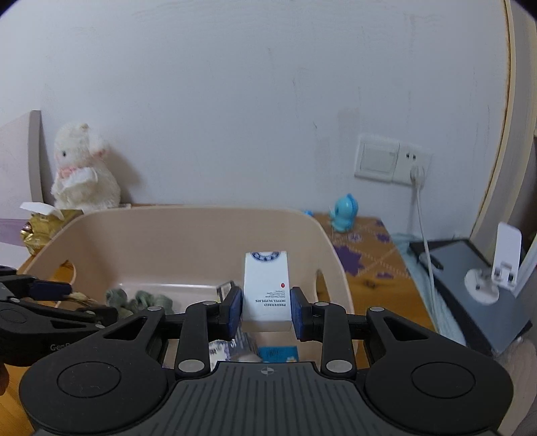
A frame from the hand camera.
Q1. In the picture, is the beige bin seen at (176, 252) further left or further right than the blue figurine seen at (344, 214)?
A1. Left.

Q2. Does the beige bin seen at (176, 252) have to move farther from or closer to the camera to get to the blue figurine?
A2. Farther.

